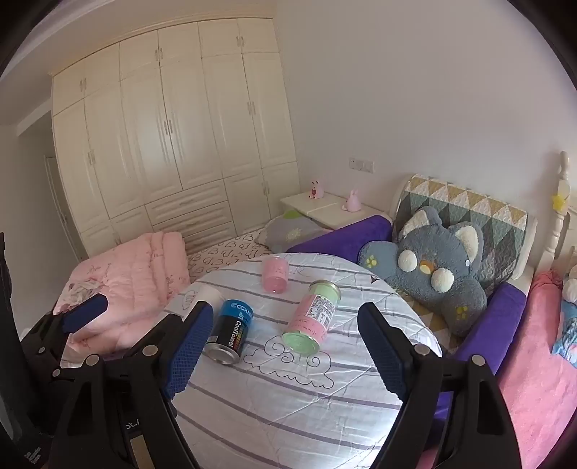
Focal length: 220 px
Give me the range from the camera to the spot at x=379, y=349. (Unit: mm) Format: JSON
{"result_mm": 84}

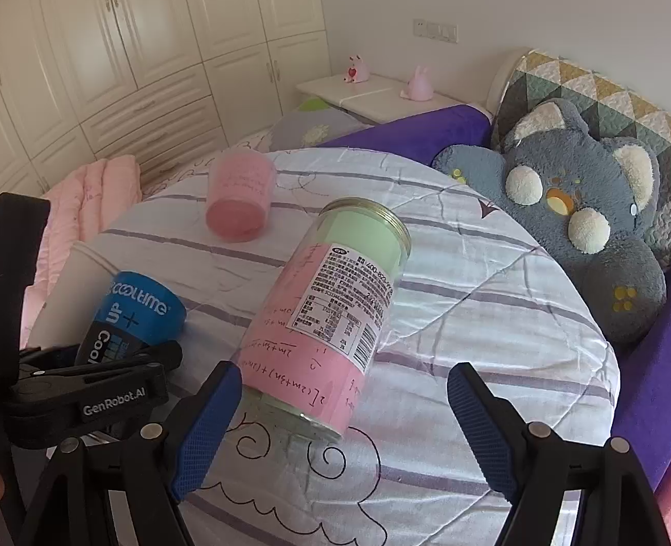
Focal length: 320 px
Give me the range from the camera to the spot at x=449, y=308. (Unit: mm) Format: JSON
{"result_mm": 203}

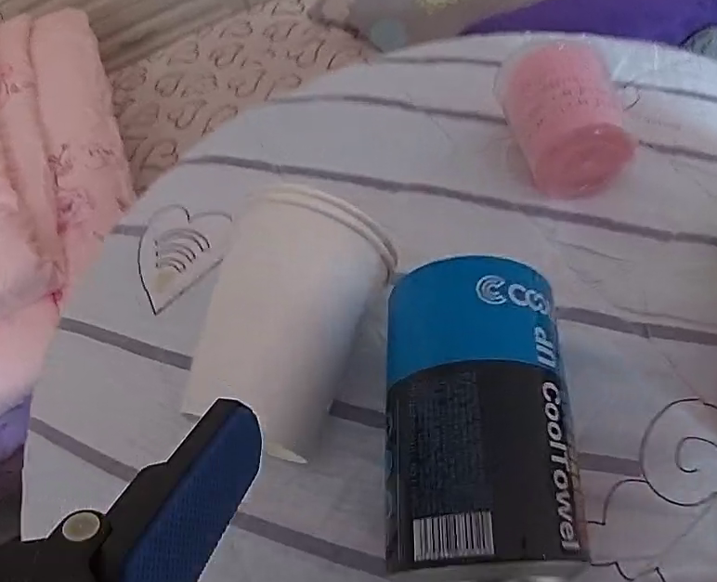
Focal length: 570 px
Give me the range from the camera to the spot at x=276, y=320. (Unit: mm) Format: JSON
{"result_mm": 204}

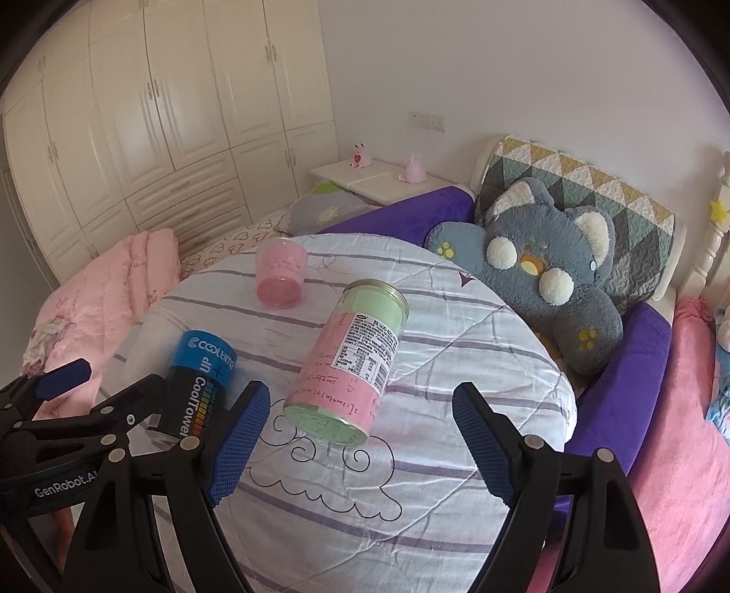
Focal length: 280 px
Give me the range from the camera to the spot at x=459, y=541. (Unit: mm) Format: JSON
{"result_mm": 140}

